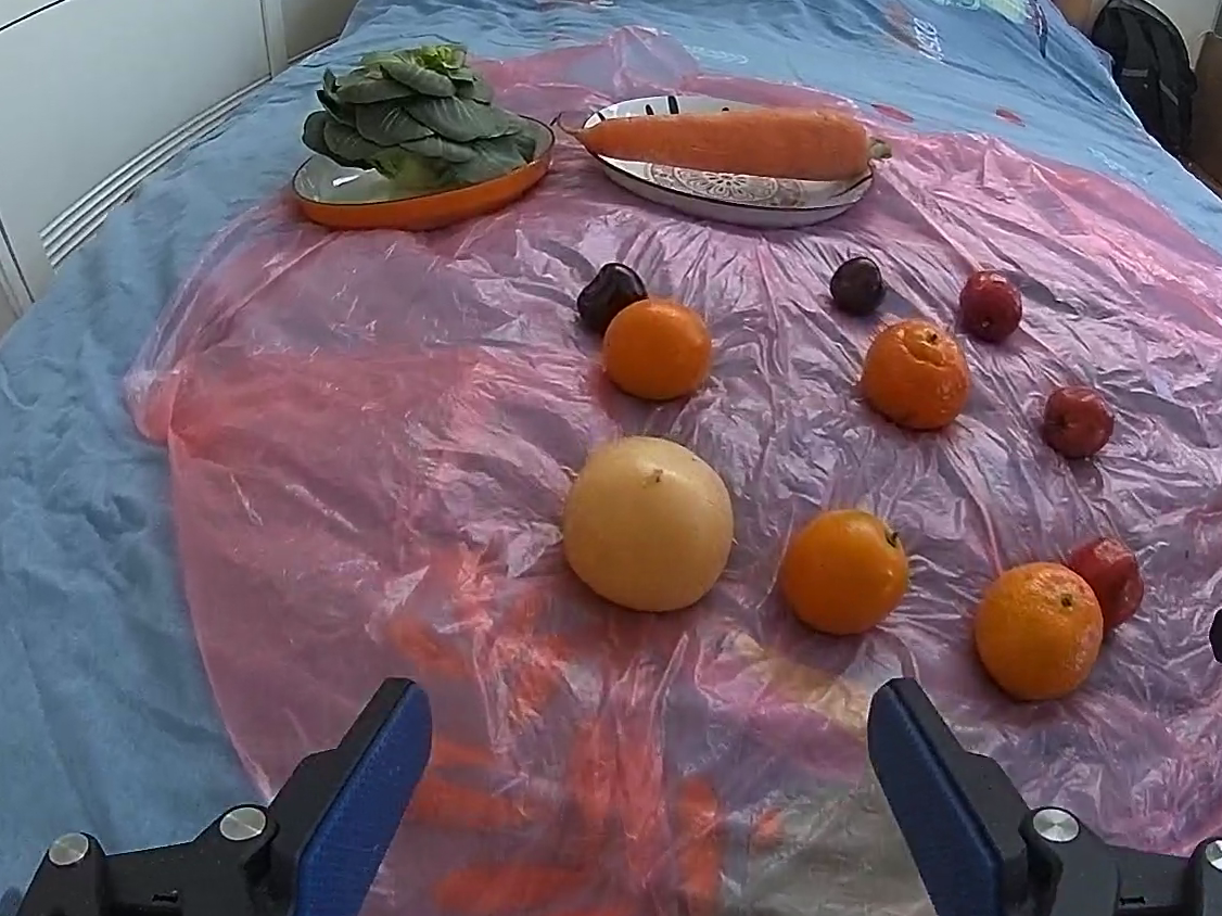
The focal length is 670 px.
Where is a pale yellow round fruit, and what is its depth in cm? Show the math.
Position in the image: (649, 513)
Opposite edges: (572, 487), (725, 563)
Size in pixels = sqrt((725 - 572)^2 + (563 - 487)^2) = 171 px
Real size ≈ 4.9 cm
Depth = focal length * real size / size in pixels = 670 * 4.9 / 171 = 19.2 cm
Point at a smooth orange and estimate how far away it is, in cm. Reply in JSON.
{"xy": [1041, 621], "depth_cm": 17.3}
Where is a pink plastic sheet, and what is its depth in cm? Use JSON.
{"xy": [649, 895], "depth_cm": 14.3}
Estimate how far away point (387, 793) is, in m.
0.092
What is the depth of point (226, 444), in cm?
20.9
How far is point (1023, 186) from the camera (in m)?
0.421
